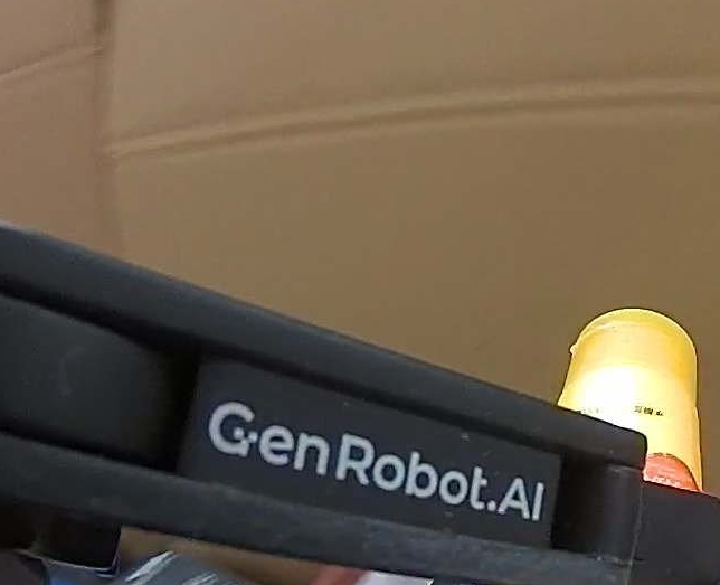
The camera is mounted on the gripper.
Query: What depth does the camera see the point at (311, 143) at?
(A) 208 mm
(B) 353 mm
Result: (B) 353 mm
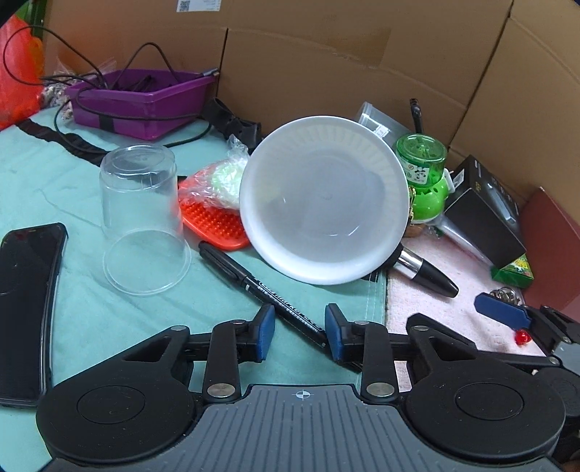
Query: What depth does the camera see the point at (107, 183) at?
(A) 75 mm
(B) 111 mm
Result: (B) 111 mm
